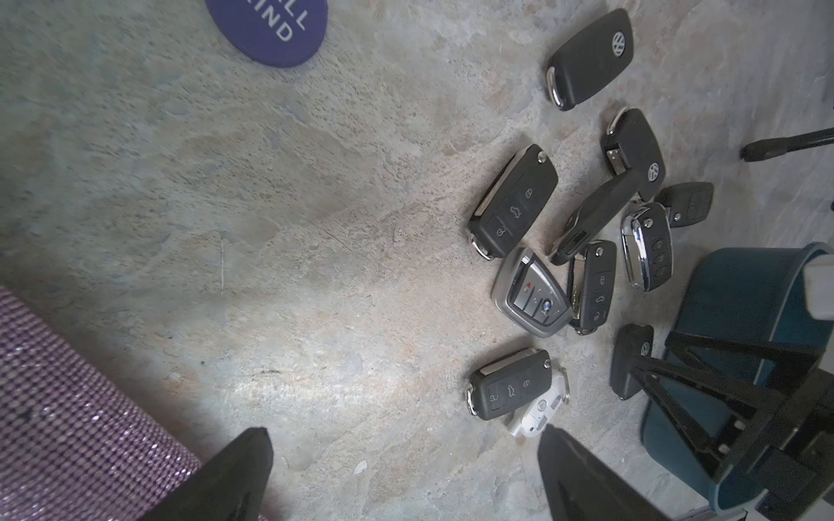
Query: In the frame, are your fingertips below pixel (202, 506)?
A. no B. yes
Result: A
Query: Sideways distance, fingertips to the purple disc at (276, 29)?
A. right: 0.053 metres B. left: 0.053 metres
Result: B
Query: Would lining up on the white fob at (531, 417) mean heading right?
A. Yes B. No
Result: A
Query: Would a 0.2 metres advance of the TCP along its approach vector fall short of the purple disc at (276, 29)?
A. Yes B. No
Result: B
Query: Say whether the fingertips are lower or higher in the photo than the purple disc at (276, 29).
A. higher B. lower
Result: B
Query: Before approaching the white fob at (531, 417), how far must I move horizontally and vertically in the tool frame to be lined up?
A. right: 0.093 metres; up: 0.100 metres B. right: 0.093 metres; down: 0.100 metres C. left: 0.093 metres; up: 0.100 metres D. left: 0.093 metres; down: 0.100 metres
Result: B
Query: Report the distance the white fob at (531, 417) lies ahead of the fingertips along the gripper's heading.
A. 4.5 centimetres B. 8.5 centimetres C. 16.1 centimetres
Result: B
